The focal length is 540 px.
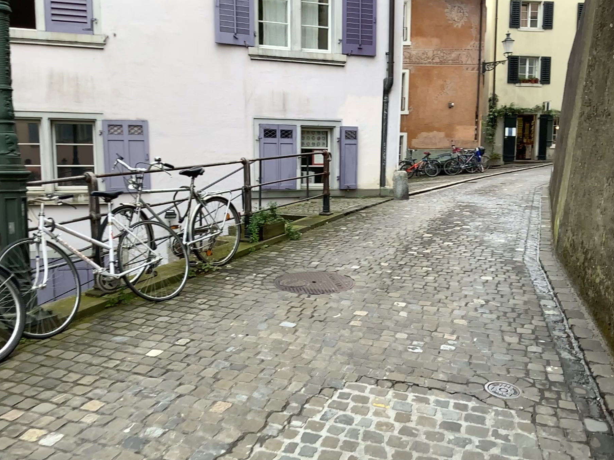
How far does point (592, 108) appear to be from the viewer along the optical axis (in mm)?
4108

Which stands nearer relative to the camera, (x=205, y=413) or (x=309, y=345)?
(x=205, y=413)

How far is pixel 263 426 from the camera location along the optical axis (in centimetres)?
250

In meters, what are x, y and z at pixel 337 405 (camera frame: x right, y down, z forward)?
(0.15, 0.87, 2.69)

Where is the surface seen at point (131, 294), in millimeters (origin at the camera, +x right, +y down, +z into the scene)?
(-1403, 515, 4319)

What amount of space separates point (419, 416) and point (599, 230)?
6.64 feet

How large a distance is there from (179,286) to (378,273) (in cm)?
178

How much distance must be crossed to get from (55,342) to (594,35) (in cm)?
433

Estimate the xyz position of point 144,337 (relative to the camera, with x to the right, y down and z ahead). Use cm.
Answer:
(-105, 70, 350)

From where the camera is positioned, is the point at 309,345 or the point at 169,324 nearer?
the point at 309,345

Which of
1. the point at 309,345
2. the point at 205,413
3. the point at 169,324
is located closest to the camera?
the point at 205,413

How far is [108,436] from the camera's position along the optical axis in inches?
94.8

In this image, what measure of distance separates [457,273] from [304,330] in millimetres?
1925

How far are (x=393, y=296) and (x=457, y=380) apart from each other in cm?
141

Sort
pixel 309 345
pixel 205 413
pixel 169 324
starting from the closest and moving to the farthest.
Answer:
pixel 205 413
pixel 309 345
pixel 169 324

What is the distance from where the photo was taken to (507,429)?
2.51 m

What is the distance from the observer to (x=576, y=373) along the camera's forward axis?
3.03m

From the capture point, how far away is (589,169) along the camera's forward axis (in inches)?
162

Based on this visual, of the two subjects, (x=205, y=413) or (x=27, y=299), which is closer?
(x=205, y=413)

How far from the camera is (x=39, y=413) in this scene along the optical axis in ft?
8.45

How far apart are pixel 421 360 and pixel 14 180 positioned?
2.79 meters

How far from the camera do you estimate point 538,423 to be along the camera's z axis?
100 inches

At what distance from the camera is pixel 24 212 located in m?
3.51
